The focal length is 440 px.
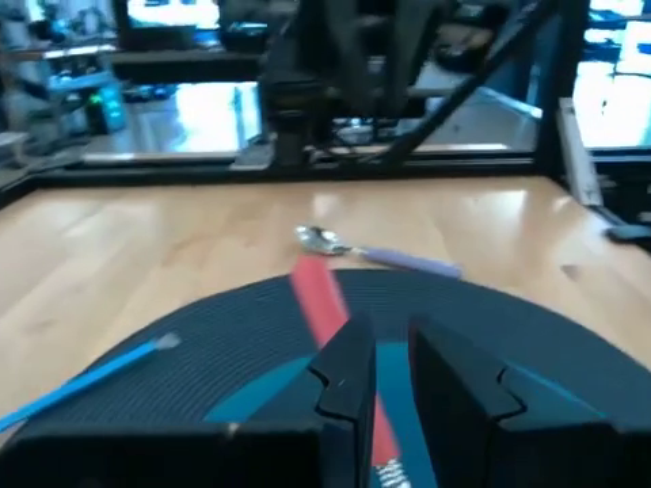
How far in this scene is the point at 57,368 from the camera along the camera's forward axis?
0.30 m

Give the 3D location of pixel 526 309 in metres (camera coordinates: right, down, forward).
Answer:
(0.150, 0.049, 0.318)

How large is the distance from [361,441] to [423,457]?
177mm

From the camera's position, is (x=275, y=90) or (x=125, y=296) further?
(x=275, y=90)

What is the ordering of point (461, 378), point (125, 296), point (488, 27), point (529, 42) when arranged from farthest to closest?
point (529, 42)
point (125, 296)
point (488, 27)
point (461, 378)

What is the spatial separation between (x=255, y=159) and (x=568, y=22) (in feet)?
1.43

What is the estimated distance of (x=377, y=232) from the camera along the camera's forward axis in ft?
1.52

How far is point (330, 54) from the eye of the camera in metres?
0.25

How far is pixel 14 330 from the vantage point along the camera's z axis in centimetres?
34.2

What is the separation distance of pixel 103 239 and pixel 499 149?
0.55 m

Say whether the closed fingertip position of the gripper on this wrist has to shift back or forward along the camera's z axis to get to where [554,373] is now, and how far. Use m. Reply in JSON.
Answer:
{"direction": "forward", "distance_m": 0.153}

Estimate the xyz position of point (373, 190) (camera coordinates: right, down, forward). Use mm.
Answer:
(64, -70, 578)

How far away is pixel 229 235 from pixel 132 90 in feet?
2.54

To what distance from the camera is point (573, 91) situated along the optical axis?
0.55 m

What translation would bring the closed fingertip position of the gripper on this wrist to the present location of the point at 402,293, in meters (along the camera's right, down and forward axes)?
(0.046, 0.019, 0.238)

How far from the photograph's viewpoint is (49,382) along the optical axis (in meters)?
0.29

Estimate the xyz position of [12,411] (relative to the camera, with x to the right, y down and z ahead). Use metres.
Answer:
(-0.186, 0.100, 0.267)

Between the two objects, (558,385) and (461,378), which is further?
(558,385)

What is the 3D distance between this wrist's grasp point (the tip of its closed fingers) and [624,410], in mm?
209

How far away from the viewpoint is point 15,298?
1.253 feet

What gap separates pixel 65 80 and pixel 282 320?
5028mm

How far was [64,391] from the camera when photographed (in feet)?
0.88

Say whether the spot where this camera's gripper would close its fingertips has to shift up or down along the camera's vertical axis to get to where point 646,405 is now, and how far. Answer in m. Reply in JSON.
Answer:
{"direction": "down", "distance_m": 0.071}

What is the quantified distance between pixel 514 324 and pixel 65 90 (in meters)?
5.11

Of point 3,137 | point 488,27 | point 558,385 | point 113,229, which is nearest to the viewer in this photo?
point 558,385

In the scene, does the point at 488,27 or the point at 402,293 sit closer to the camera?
the point at 488,27

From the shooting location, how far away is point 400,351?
0.940 ft
